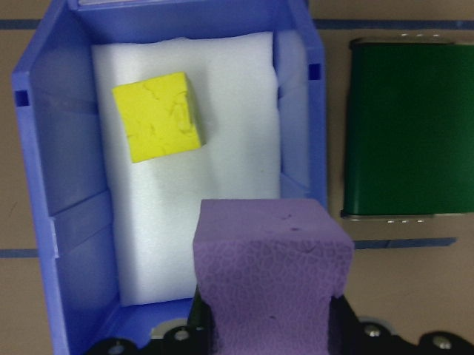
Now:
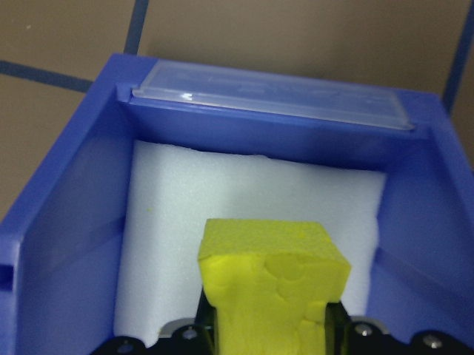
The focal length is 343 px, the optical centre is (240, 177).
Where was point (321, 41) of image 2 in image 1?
out of view
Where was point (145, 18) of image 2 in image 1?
out of view
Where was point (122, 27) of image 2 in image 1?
out of view
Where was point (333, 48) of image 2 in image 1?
out of view
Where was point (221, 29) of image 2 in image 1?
out of view
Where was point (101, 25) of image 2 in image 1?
out of view
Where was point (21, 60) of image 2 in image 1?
out of view
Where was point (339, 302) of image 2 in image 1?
on the gripper
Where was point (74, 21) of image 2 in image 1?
out of view
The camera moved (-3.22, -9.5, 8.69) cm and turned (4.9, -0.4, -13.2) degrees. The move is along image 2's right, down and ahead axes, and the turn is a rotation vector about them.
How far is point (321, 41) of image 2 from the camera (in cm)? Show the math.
Same point in image 1: out of view, so can't triangulate
Depth by eye ~ 25.8 cm
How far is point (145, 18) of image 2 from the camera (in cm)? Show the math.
Same point in image 1: out of view, so can't triangulate
Depth by eye ~ 25.9 cm
